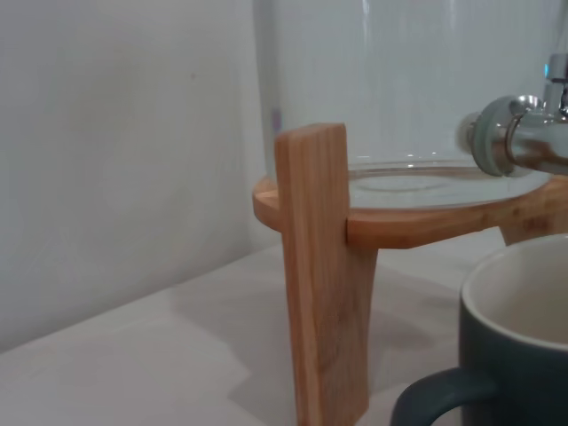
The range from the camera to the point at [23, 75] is 33 centimeters.
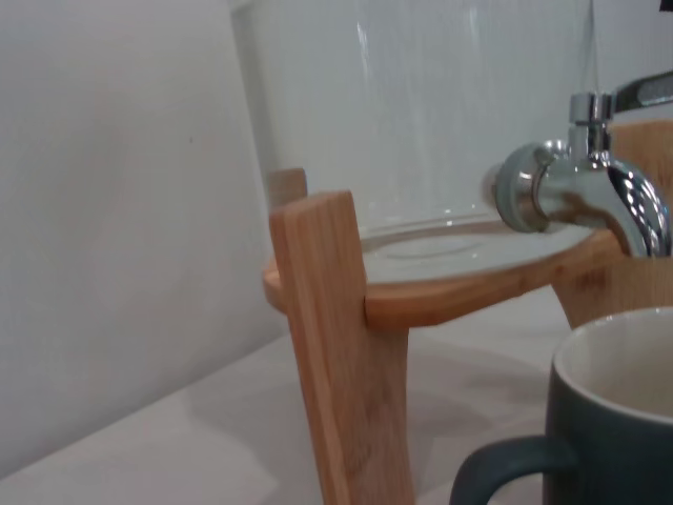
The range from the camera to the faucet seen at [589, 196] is 21 centimeters.
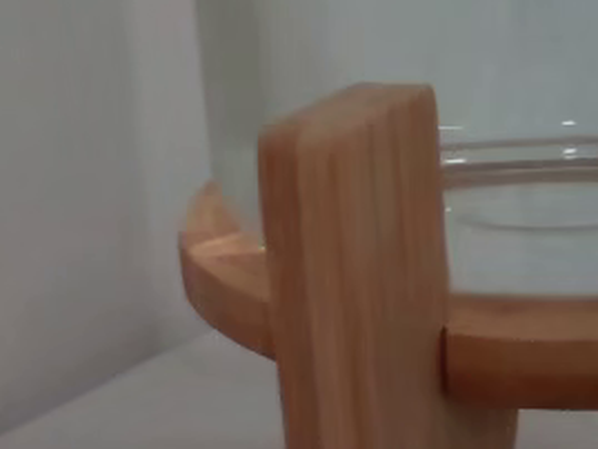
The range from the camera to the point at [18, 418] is 44 centimeters.
